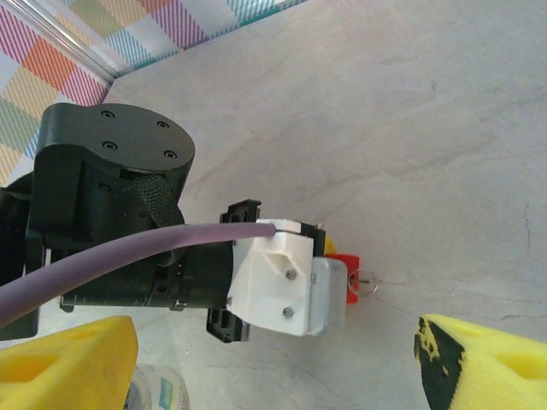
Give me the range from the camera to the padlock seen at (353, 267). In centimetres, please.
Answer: 27.2 cm.
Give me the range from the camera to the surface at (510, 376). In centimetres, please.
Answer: 6.0 cm.
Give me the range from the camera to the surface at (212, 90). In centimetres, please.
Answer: 56.8 cm.
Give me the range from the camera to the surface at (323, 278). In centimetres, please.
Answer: 17.7 cm.
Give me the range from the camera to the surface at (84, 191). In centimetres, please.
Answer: 15.5 cm.
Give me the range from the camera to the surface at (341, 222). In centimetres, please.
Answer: 32.9 cm.
